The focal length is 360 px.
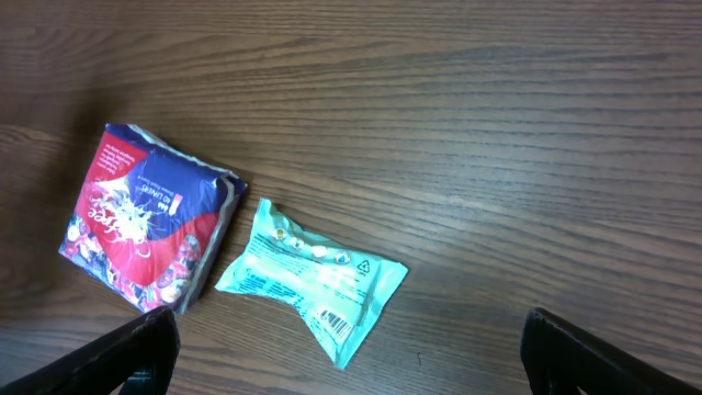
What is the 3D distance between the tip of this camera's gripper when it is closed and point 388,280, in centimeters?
17.8

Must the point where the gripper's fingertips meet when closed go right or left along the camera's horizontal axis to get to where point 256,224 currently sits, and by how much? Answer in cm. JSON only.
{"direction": "left", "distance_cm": 7.5}

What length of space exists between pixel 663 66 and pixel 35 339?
2.006ft

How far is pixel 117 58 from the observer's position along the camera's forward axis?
38.5 centimetres

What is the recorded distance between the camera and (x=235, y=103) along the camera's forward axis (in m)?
0.33

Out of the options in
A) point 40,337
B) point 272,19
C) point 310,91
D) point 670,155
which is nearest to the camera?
point 670,155

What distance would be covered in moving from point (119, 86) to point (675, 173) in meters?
0.49

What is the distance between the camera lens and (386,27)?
0.30 meters

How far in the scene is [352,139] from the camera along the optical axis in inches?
11.66

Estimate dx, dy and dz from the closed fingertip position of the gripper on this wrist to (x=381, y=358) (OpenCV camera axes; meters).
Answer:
(0.026, 0.089, 0.175)

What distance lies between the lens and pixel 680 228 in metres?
0.23

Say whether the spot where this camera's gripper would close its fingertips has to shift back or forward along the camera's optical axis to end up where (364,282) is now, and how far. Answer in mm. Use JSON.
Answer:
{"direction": "forward", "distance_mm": 165}

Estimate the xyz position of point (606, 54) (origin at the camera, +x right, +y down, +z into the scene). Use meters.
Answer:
(0.182, -0.100, 0.248)

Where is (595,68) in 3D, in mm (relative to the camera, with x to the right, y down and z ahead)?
(175, -90, 249)

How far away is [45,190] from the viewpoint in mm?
395

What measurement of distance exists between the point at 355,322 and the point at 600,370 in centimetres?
20.9

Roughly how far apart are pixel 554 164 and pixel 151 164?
30.3cm

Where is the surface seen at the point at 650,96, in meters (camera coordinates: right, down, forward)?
(0.204, -0.067, 0.238)

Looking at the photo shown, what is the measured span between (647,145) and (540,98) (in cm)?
7.4

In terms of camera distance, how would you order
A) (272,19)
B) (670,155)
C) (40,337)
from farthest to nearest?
1. (40,337)
2. (272,19)
3. (670,155)

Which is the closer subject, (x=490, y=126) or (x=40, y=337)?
(x=490, y=126)

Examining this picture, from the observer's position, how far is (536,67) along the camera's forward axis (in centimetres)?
26.0

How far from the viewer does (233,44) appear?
34.2 centimetres

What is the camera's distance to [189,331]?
322 mm

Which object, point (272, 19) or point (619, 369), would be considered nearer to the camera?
point (619, 369)

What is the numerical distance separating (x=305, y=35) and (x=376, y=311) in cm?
24.5

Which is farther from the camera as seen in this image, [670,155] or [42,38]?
[42,38]
